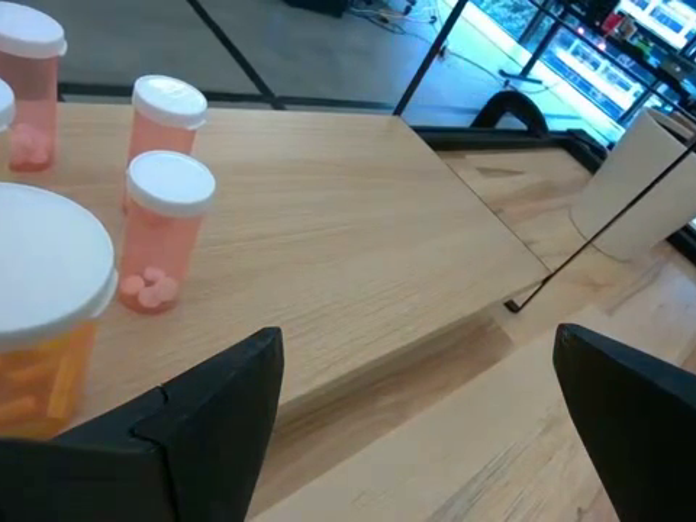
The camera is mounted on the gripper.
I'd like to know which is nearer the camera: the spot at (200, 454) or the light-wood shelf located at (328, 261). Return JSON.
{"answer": "spot at (200, 454)"}
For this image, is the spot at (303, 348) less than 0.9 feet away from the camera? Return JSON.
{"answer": true}
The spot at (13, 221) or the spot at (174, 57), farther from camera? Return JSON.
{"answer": "spot at (174, 57)"}
